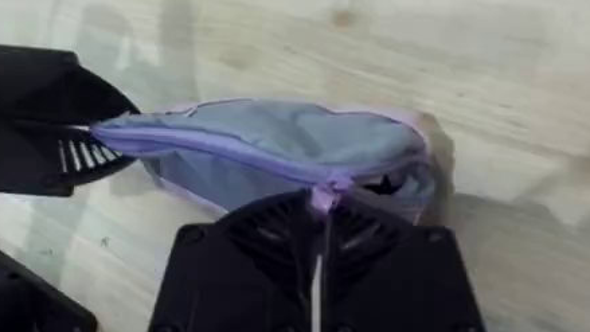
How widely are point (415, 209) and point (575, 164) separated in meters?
0.097

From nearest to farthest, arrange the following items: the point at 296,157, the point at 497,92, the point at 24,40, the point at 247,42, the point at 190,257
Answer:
the point at 190,257 → the point at 296,157 → the point at 497,92 → the point at 247,42 → the point at 24,40

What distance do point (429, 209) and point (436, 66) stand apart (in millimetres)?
88

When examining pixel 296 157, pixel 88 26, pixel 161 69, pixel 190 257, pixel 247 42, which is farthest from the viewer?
pixel 88 26

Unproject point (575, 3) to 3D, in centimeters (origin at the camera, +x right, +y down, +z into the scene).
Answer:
(15.3, -8.9, 26.2)

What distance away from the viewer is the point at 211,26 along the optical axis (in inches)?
15.05

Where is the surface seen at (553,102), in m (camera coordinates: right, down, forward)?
(0.142, -0.035, 0.266)

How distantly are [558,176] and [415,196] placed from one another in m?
0.090

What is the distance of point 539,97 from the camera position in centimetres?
27.0

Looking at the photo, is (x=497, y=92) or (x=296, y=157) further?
(x=497, y=92)

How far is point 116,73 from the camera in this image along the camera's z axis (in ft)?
1.417

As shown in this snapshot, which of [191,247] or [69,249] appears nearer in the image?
[191,247]

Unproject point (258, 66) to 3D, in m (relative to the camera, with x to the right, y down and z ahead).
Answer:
(-0.026, -0.073, 0.361)

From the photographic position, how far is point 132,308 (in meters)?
0.419

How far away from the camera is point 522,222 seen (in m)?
0.273

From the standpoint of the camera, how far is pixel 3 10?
0.513m

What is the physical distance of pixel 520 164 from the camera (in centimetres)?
27.4

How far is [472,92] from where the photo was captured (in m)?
0.287

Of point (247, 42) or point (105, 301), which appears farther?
point (105, 301)

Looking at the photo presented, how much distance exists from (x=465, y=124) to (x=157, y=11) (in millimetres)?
268

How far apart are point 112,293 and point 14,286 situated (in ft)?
0.323

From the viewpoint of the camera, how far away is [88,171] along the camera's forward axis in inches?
12.23

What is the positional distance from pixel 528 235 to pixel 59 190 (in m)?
0.277
